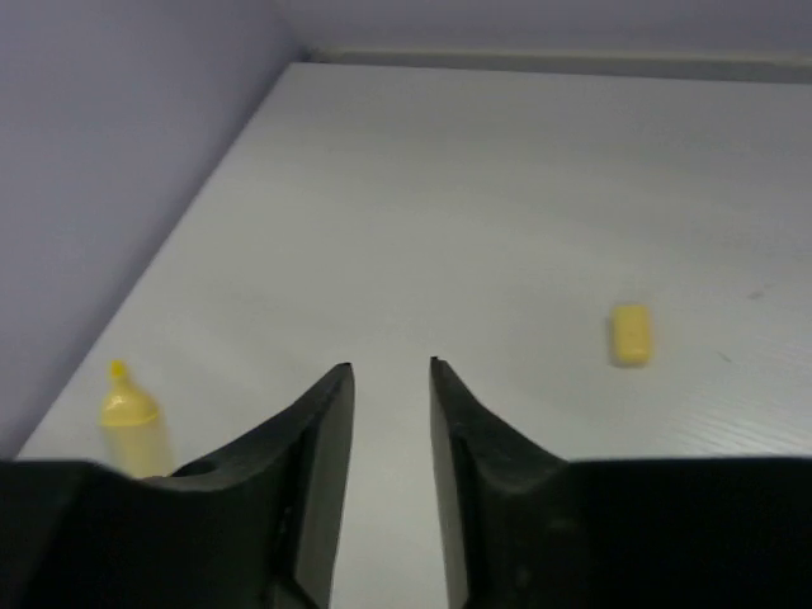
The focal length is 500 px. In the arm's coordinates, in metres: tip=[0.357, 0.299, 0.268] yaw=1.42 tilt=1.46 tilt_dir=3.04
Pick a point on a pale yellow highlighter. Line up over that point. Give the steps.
Pale yellow highlighter: at (629, 317)
Spot straight below the gripper: (550, 512)
Gap right in the picture ≈ 0.079 m
Gap up in the picture ≈ 0.122 m
Picture right, in the arm's axes = (cos(yaw), sin(yaw)) = (cos(1.42), sin(1.42)) = (0.150, 0.989)
Picture up, in the arm's axes = (-sin(yaw), cos(yaw)) = (-0.989, 0.150)
Move = gap right × picture right + gap up × picture up = 0.079 × (0.150, 0.989) + 0.122 × (-0.989, 0.150) = (-0.109, 0.096) m
New position = tip + move = (0.357, 0.299) + (-0.109, 0.096) = (0.248, 0.395) m
Distance to move = √((-0.109)² + 0.096²) = 0.145 m
Already lined up (within 0.02 m)? 0.145 ≥ 0.02, so no
